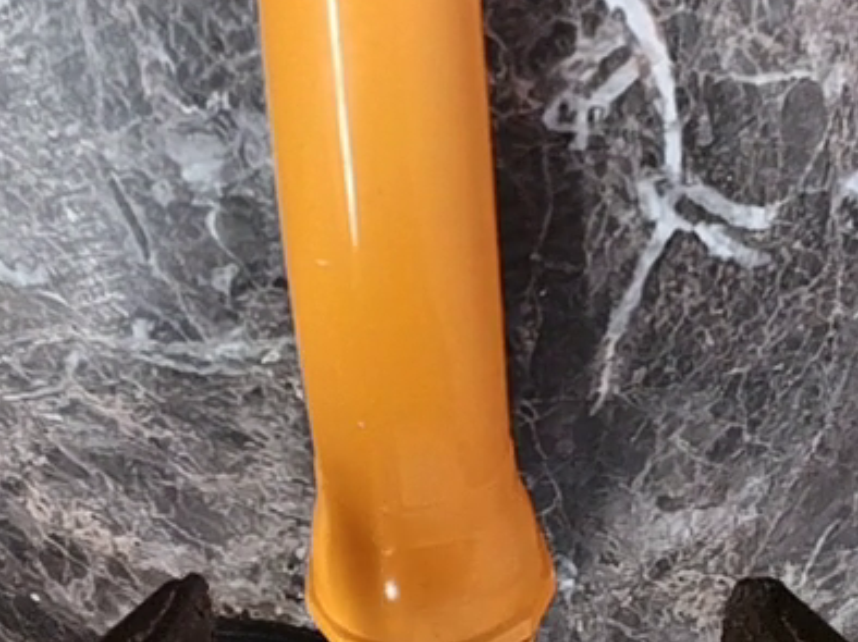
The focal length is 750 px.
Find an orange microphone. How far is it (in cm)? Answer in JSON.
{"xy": [432, 582], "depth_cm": 11.9}
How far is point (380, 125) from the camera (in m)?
0.101
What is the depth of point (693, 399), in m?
0.161
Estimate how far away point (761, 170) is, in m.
0.143
